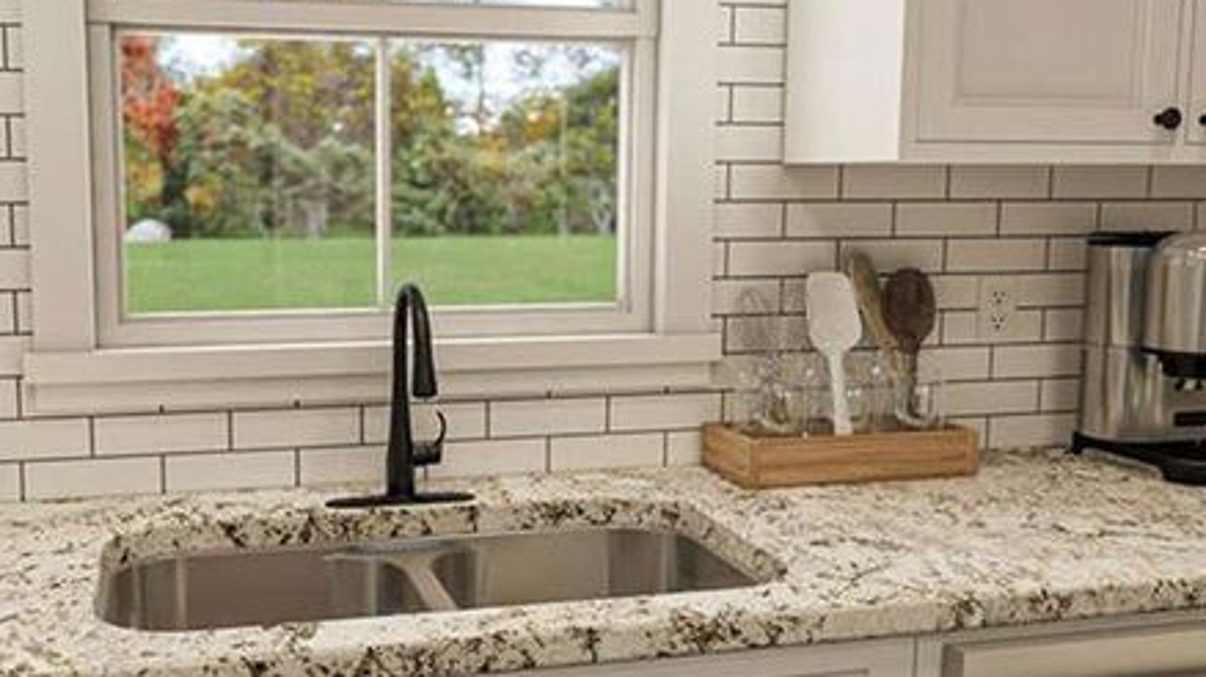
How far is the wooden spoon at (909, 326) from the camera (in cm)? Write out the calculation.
Opposite edges: (901, 266), (916, 375)
Real span parallel to the image plane: about 18.0 cm
Span in the image = sqrt((916 - 901)^2 + (375 - 266)^2) = 110 px
Focal length: about 1360 px
Depth = focal length * real span / span in the image = 1360 * 18.0 / 110 = 222.5 cm
